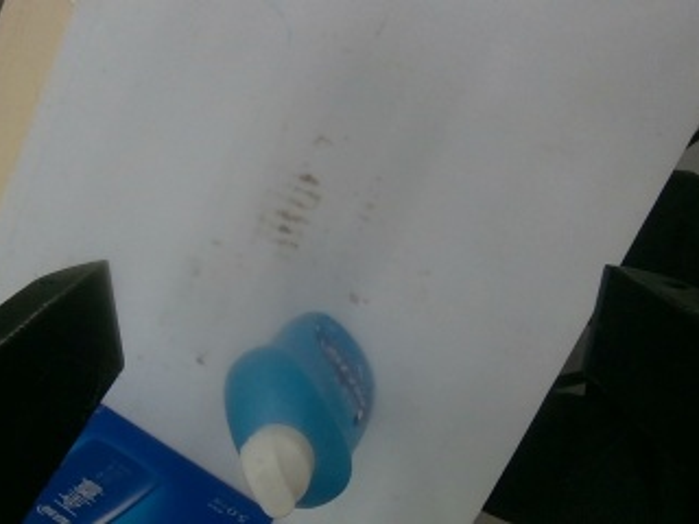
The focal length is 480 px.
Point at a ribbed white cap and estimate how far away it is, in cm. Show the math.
Position in the image: (276, 453)
Edge pixels: (256, 432), (299, 496)
Span in the image = sqrt((299 - 256)^2 + (496 - 432)^2) = 77 px
Actual span ≈ 3.2 cm
Distance from the camera = focal length * actual span / span in the image = 480 * 3.2 / 77 = 19.9 cm
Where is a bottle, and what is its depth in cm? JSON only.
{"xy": [298, 383], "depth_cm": 23.6}
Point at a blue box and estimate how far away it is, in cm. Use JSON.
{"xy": [125, 481], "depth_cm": 35.3}
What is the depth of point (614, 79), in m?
0.340
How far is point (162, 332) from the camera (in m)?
0.418
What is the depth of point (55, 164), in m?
0.435
